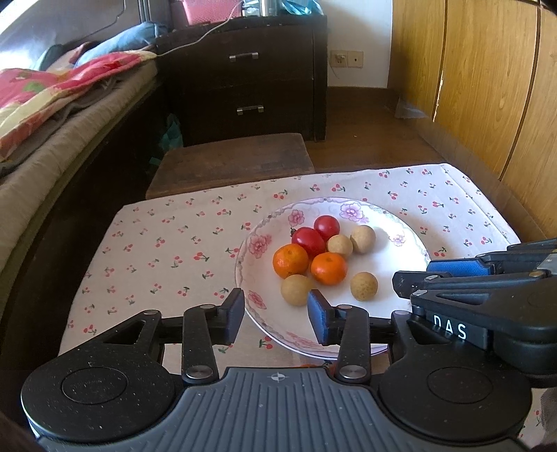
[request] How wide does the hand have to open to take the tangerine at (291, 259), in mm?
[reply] approx. 34 mm
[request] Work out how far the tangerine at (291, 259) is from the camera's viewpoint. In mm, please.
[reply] approx. 236 mm
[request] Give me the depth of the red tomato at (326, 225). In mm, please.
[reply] approx. 270 mm
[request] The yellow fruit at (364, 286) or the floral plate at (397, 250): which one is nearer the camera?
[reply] the yellow fruit
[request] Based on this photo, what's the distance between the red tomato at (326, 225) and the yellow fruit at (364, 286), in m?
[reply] approx. 0.080 m
